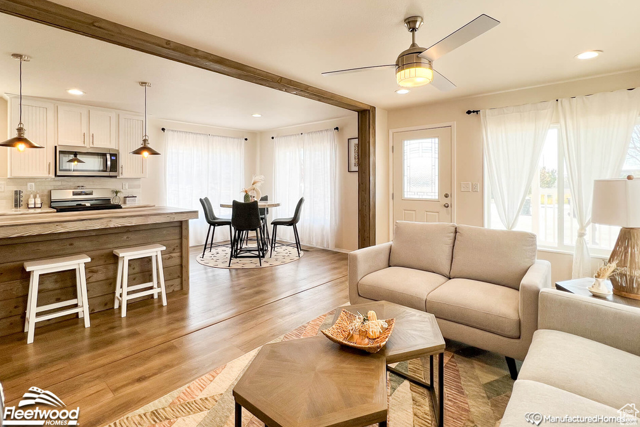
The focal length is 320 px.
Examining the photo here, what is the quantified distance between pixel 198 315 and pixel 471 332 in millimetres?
2414

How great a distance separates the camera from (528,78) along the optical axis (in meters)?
3.65

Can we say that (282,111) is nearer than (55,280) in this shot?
No

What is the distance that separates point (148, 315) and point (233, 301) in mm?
814

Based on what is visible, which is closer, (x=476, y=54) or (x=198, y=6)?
(x=198, y=6)

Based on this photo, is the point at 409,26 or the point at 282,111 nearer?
the point at 409,26

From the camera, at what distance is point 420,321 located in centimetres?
184

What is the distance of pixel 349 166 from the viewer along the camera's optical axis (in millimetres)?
5826

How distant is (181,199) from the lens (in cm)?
630

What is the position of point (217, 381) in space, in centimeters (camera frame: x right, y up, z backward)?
(-66, -107, -206)

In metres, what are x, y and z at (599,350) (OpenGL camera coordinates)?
(1.30, -0.64, -1.50)

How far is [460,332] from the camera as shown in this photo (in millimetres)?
2251

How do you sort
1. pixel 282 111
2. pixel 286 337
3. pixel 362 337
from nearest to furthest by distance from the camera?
pixel 362 337 < pixel 286 337 < pixel 282 111

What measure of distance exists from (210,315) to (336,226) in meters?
3.37

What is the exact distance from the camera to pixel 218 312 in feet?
10.5

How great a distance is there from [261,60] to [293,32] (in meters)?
0.68

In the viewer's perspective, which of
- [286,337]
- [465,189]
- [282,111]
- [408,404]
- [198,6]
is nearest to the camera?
[408,404]

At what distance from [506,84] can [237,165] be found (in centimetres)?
526

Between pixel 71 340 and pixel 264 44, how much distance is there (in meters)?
2.89

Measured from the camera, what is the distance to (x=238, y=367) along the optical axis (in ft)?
7.29

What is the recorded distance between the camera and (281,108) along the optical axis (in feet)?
17.1

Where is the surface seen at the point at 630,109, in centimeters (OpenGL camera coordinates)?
(318, 107, -332)

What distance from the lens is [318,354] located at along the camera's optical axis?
150 cm
